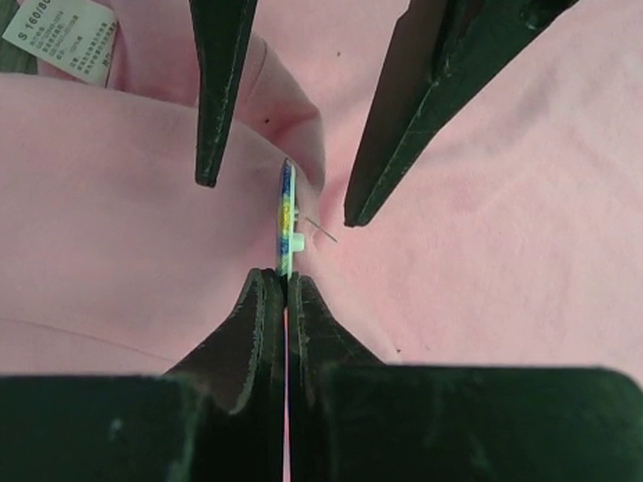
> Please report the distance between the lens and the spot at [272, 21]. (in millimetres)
The camera is 242 mm from the spot at [272, 21].
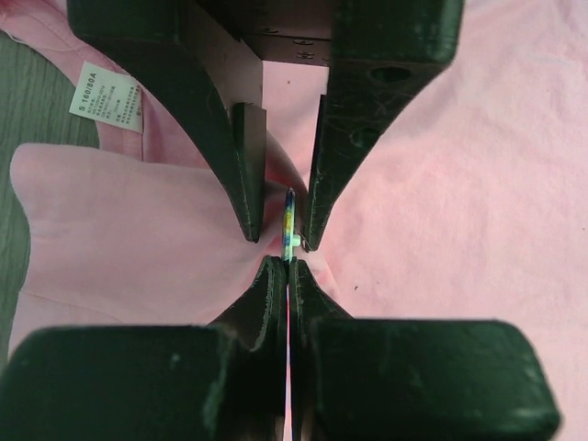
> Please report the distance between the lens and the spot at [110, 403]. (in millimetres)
The camera is 30 mm from the spot at [110, 403].
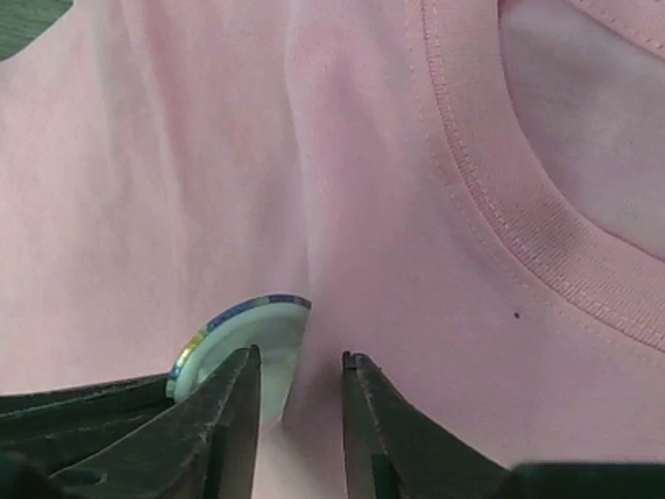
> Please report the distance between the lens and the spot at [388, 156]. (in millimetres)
The camera is 168 mm from the spot at [388, 156].
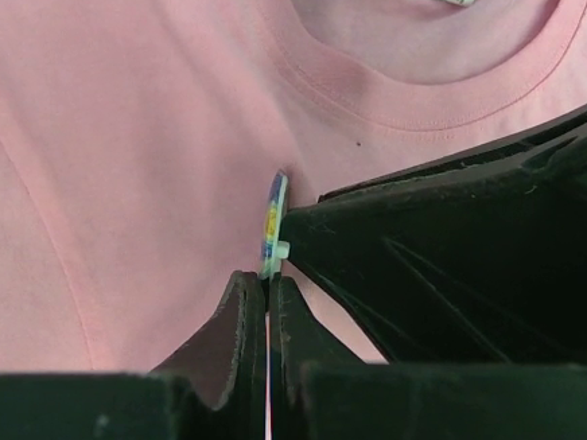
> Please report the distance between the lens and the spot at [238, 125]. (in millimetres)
The camera is 186 mm from the spot at [238, 125].
